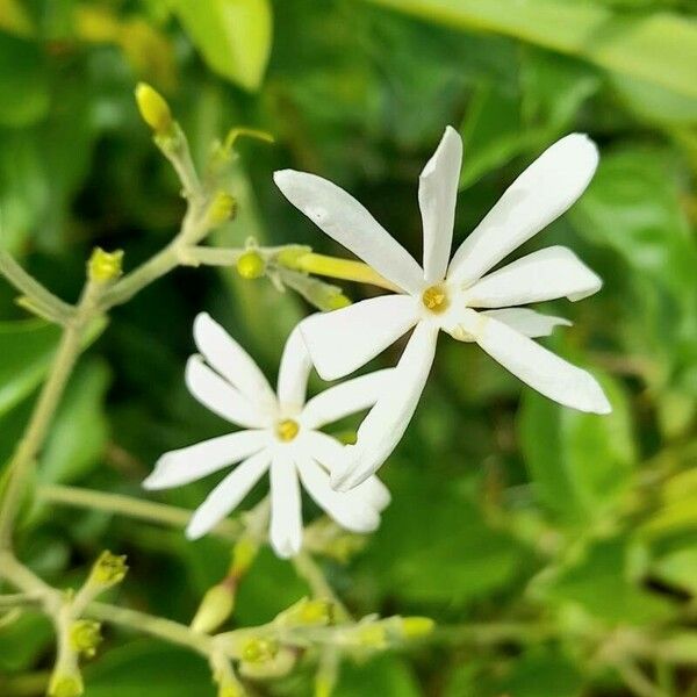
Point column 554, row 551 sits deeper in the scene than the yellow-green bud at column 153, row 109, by three inches.
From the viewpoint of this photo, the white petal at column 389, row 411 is five inches away.
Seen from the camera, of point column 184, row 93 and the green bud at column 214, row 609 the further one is point column 184, row 93.
